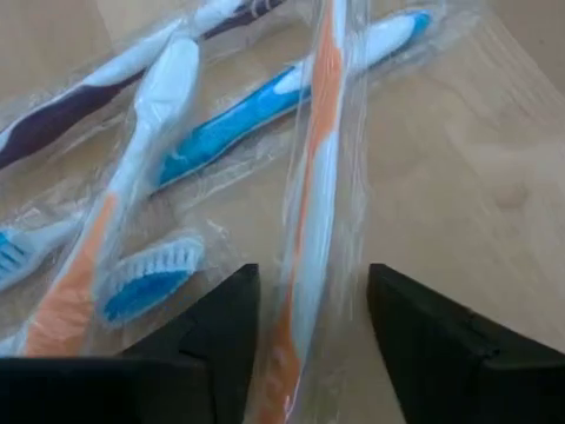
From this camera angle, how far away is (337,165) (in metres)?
0.121

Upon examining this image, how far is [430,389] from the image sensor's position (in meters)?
0.071

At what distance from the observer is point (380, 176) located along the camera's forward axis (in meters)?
0.120

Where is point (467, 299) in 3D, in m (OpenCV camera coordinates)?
(0.053, 0.025, 0.108)

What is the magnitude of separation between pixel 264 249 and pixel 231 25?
82mm

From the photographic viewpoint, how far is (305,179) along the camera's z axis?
0.114 m

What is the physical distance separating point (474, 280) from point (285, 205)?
0.194 feet

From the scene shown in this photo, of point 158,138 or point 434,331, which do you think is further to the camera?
point 158,138

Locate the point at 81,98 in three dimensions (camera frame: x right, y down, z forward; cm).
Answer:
(-6.3, -3.6, 11.7)

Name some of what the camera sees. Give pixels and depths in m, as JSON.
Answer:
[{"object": "orange-and-white toothbrush", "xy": [317, 177], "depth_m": 0.105}]

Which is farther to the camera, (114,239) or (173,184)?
(173,184)

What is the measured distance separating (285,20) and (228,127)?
0.054 m

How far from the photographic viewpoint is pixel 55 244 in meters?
0.104

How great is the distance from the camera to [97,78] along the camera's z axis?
118 millimetres

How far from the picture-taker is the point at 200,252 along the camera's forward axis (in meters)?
0.106

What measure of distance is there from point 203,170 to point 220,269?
3.2cm

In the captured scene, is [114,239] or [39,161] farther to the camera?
[39,161]

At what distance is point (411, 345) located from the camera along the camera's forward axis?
0.078 meters
